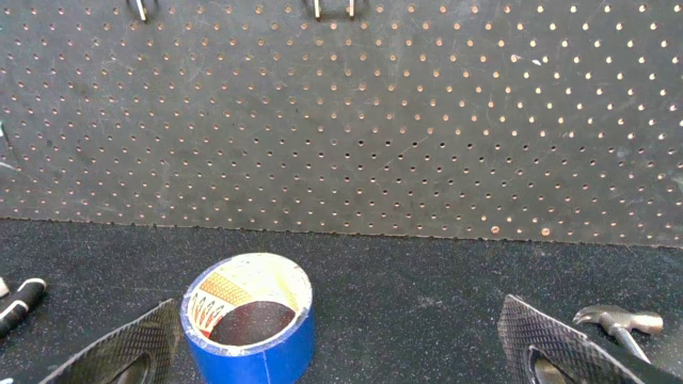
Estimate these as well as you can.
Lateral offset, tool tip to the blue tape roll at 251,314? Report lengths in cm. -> 7.6cm left
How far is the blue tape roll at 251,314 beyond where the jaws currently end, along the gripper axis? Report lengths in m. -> Approximately 0.135m
